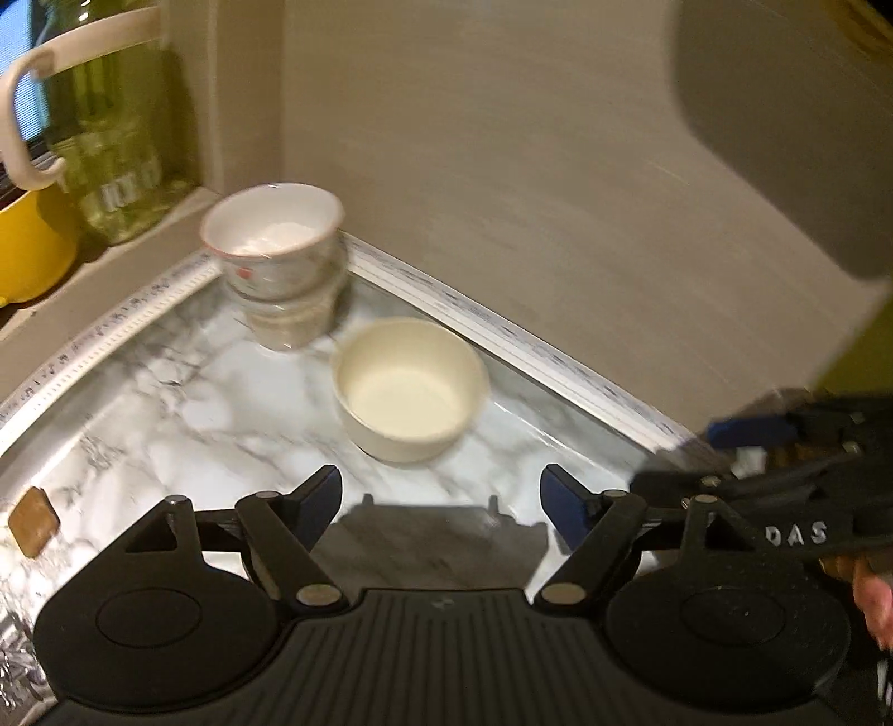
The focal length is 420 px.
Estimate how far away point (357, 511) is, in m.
0.286
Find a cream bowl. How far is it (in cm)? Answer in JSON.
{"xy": [411, 384], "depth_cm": 36.6}
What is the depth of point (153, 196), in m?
0.262
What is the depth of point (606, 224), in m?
0.232
